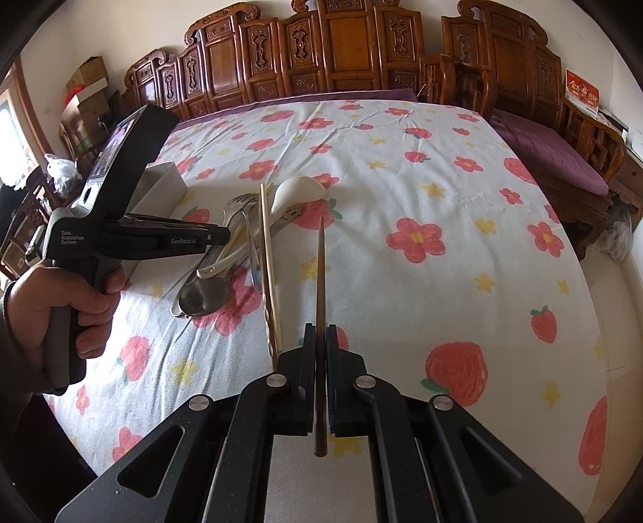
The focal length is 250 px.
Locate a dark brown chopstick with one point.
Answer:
[320, 274]

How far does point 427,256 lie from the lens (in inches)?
7.86

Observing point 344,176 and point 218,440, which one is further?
point 344,176

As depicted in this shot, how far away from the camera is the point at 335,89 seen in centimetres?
95.5

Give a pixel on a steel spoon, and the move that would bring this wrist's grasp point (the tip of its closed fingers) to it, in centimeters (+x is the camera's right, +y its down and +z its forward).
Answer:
(201, 290), offset (-10.3, -2.0, 6.7)

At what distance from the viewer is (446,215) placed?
22.6cm

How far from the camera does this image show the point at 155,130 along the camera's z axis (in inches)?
4.37

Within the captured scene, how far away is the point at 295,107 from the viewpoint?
509 mm

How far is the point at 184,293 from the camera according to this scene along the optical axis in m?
0.191

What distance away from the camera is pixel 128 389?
157mm

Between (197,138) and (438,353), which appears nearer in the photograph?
(438,353)

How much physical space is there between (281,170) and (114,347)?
304mm

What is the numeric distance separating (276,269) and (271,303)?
0.115 feet

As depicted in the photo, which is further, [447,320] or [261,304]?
[261,304]

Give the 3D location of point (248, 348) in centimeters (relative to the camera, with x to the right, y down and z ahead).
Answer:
(-5.3, 5.7, 17.4)

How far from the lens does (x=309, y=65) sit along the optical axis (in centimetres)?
89.0

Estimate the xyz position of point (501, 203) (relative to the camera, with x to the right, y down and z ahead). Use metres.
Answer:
(0.216, -0.081, 0.229)

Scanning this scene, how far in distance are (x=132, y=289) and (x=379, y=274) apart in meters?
0.271

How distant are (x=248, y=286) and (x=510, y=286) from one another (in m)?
0.231
